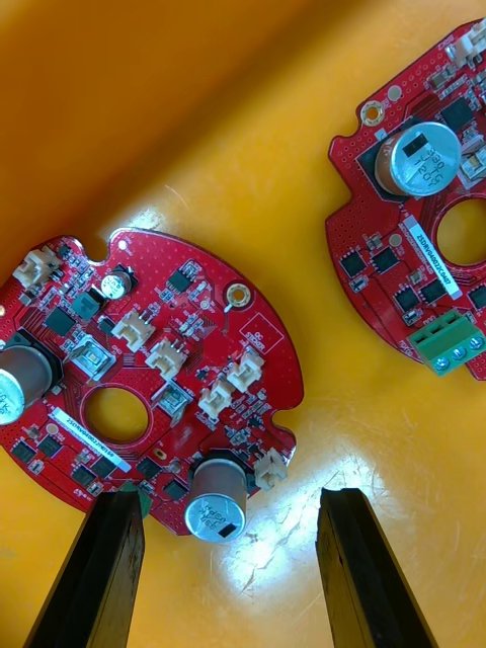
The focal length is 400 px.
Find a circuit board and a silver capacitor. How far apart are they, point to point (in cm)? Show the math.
Circuit board: pixel (177, 329), depth: about 10.5 cm
Silver capacitor: pixel (218, 496), depth: about 10.1 cm
Gap in the image plane: about 4.4 cm
Depth gap = 10.5 - 10.1 = 0.4 cm
Straight-line distance = sqrt(gap in the image plane^2 + depth gap^2) = sqrt(4.4^2 + 0.4^2) = 4.4 cm
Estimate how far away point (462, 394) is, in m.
0.127
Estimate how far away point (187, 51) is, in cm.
8.2
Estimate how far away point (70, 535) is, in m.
0.130
